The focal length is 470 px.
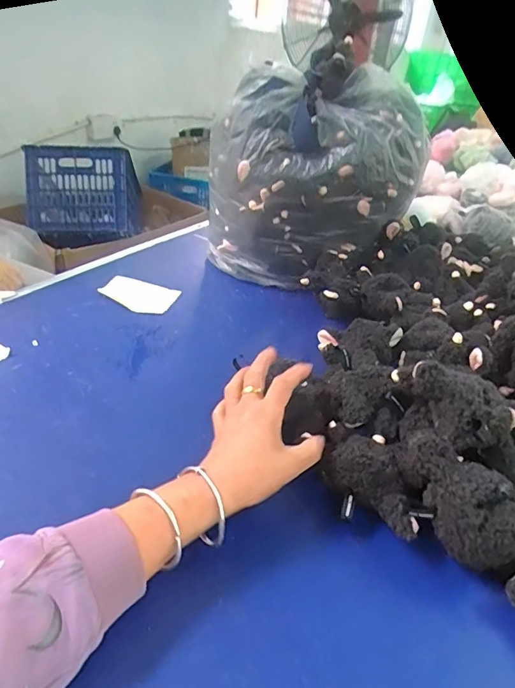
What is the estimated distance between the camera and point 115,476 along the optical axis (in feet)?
1.562

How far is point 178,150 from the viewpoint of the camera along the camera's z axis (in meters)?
2.136

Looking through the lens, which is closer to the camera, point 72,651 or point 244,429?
point 72,651

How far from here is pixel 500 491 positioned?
15.50 inches

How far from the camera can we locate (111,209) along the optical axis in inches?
63.79

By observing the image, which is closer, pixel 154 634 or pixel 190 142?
pixel 154 634

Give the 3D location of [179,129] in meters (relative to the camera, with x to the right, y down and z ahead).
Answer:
(-0.352, -0.968, 2.104)

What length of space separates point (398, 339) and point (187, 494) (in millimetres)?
384

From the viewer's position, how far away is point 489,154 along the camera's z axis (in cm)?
131.4

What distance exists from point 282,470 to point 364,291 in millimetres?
423

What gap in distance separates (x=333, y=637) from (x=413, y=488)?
0.494 feet

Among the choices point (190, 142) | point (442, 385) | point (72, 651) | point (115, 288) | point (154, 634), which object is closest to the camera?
point (72, 651)

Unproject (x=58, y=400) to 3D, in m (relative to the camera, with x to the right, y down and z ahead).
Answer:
(-0.228, 0.065, 0.535)

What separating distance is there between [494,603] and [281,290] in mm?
576

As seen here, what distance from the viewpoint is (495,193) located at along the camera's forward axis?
46.98 inches

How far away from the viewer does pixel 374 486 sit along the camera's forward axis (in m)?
0.430

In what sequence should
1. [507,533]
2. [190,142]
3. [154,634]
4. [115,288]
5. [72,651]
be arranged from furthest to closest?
[190,142], [115,288], [507,533], [154,634], [72,651]

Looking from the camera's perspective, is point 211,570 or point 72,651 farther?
point 211,570

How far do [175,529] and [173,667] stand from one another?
0.297 feet

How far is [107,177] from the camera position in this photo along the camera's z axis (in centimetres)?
156.4

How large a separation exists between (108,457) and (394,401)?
306 millimetres

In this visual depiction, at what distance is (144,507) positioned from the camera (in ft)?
1.201

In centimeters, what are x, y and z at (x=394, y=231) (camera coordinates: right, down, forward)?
(24.7, -20.3, 84.2)
